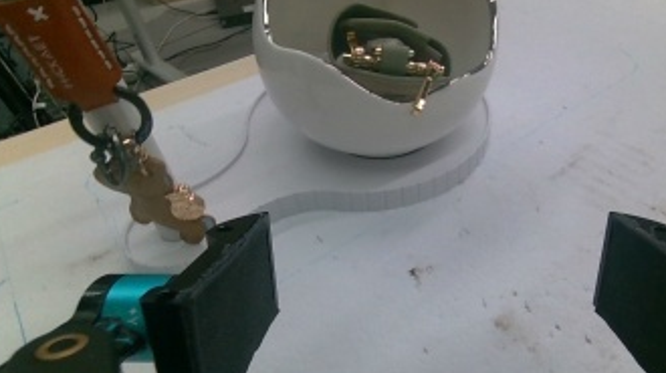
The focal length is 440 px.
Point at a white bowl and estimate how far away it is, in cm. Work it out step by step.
Pixel: (360, 123)
Opposite edges: (261, 74), (491, 74)
Apparent size = 491 - 261 = 230 px
True size ≈ 12.1 cm
Depth = focal length · true size / apparent size = 440 · 12.1 / 230 = 23.1 cm
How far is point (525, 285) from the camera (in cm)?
22.0
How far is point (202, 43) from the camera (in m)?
1.834
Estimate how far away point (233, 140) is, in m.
0.303
